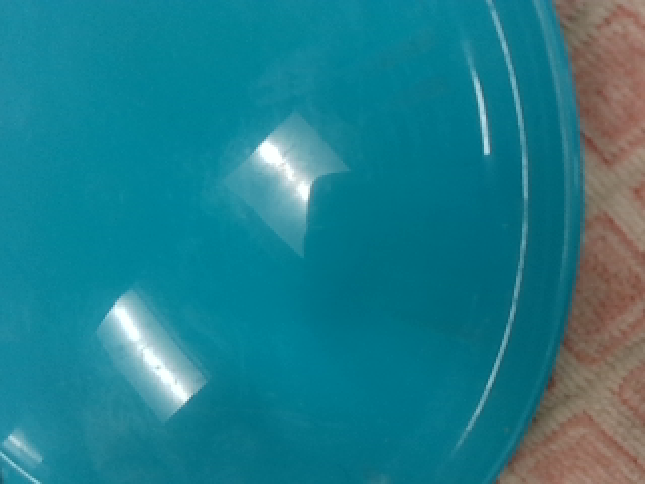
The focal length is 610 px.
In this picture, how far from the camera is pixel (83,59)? 4.8 inches.
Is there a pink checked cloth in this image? Yep.
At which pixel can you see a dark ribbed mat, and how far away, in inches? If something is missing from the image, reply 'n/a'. n/a
